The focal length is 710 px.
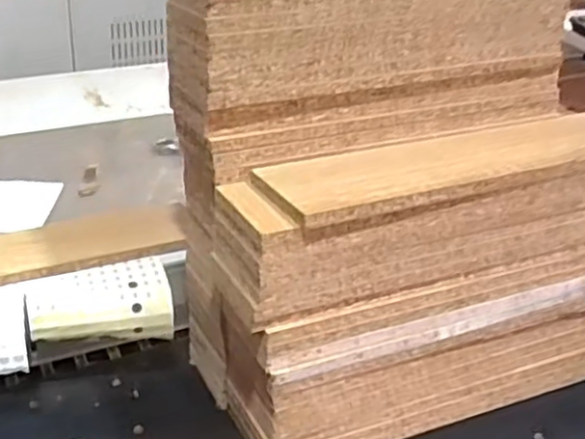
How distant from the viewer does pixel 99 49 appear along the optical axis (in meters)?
2.302

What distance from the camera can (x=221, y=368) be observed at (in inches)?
26.49

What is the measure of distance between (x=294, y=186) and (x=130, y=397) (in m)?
0.291

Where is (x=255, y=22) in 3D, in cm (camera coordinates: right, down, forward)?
(-2.8, -15.2, 54.2)

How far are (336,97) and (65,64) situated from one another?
75.34 inches

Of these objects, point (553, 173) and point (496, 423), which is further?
point (496, 423)

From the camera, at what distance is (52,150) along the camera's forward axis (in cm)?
95.5

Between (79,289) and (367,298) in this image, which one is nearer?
(367,298)

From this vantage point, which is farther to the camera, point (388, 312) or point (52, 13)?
point (52, 13)

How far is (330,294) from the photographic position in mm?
571

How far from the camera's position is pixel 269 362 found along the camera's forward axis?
0.568 meters

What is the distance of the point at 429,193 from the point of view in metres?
0.568

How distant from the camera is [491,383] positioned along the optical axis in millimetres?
705

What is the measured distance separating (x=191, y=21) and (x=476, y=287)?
0.334m

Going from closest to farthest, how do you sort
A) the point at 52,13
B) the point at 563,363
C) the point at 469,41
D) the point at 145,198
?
the point at 469,41
the point at 563,363
the point at 145,198
the point at 52,13

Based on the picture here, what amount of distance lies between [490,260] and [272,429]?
0.774ft

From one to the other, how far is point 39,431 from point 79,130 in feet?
1.658

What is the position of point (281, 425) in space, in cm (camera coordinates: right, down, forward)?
(-1.0, 16.8, 59.3)

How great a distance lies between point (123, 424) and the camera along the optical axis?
66.2 centimetres

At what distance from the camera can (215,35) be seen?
1.730ft

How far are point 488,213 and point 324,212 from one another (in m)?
0.163

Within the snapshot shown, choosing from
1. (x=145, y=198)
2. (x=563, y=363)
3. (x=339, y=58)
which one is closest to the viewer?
(x=339, y=58)

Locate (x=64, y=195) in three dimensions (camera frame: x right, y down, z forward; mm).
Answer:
(-276, -29, 831)
